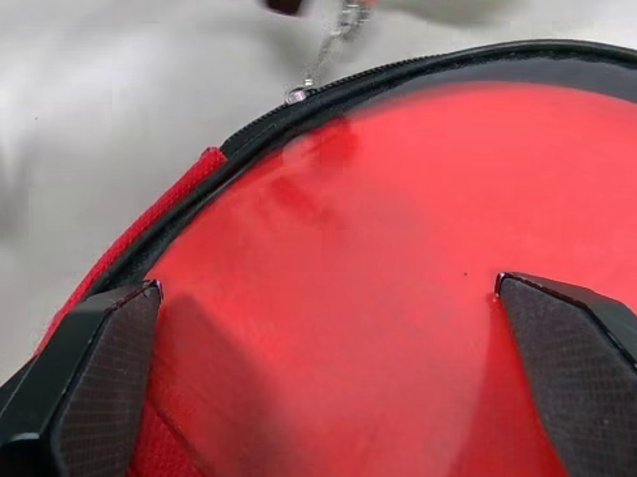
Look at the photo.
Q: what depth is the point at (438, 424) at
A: around 9.6 centimeters
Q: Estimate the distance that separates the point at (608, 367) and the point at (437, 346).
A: around 3.5 centimeters
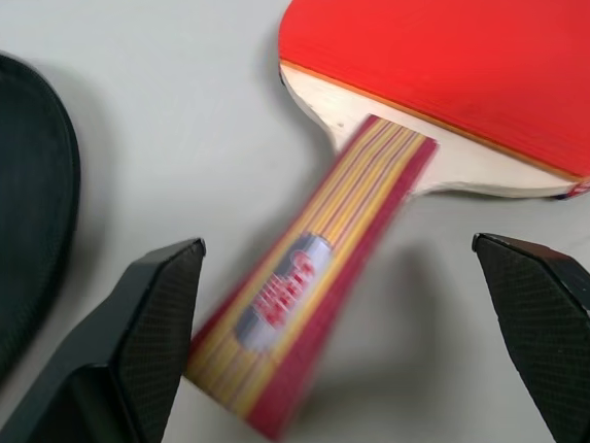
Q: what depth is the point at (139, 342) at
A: around 6.6 centimeters
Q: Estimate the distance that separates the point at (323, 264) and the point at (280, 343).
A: around 2.2 centimeters
